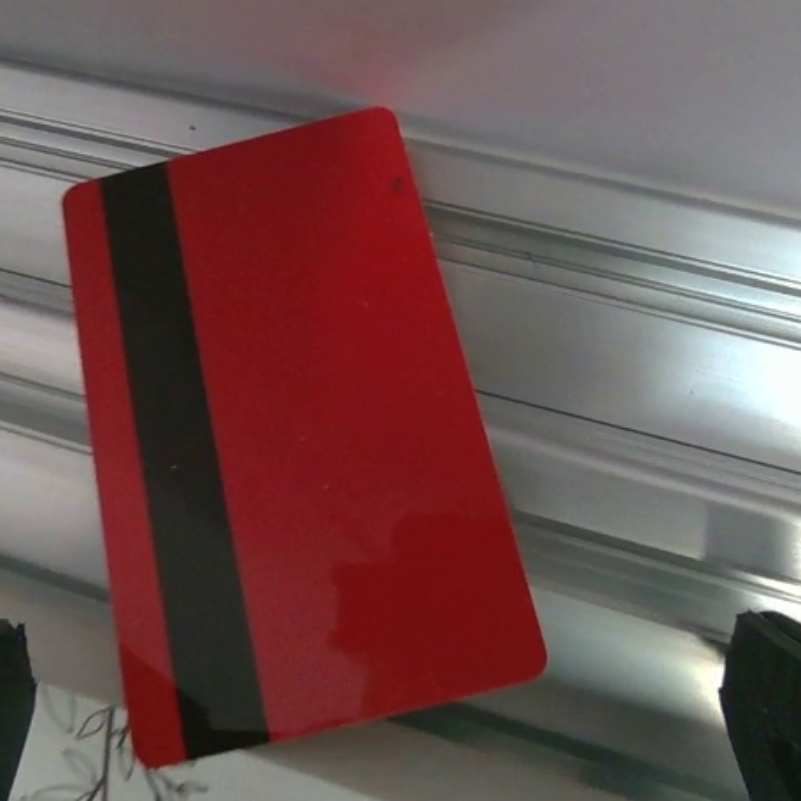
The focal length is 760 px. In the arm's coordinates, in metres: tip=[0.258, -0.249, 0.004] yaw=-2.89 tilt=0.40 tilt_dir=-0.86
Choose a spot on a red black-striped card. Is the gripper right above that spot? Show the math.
Red black-striped card: at (319, 591)
Where the gripper would land: (383, 654)
Offset right in the image: about -0.008 m
Offset up in the image: about 0.007 m
Image right, in the arm's axes = (cos(yaw), sin(yaw)) = (cos(-2.89), sin(-2.89)) = (-0.969, -0.249)
Image up, in the arm's axes = (-sin(yaw), cos(yaw)) = (0.249, -0.969)
Move = offset right * image right + offset up * image up = -0.008 * (-0.969, -0.249) + 0.007 * (0.249, -0.969) = (0.009, -0.005) m
Goal = tip + move = (0.258, -0.249) + (0.009, -0.005) = (0.267, -0.254) m
Distance to move = sqrt(0.009^2 + (-0.005)^2) = 0.010 m
Lined up (within 0.02 m)? 0.010 < 0.02, so yes
